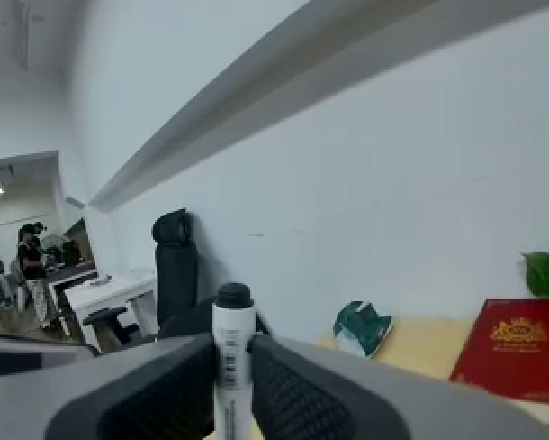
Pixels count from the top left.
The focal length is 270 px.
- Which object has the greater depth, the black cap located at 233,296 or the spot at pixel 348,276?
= spot at pixel 348,276
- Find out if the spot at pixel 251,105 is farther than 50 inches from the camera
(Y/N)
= N
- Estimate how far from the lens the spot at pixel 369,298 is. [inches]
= 29.5
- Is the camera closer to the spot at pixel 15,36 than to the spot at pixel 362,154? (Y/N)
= N
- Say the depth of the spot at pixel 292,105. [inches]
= 29.5
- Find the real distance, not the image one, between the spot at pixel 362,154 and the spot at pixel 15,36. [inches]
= 134.4
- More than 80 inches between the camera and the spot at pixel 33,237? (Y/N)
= Y
